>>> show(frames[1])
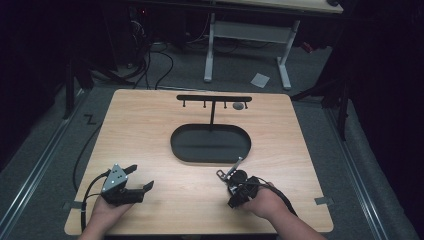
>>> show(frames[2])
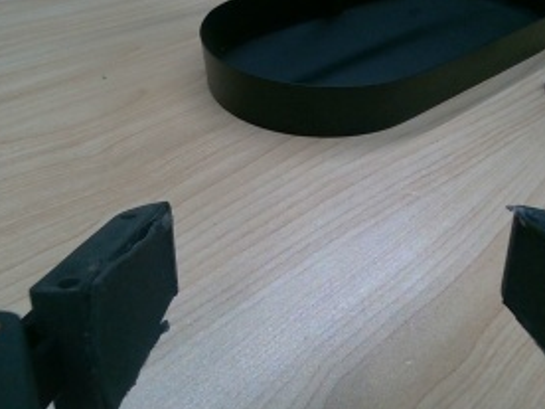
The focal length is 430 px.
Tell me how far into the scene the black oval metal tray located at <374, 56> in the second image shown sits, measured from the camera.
29.6cm

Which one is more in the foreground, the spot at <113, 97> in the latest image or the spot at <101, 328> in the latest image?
The spot at <101, 328> in the latest image

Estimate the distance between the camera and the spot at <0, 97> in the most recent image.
27.6cm

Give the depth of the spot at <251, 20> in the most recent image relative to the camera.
31.3cm

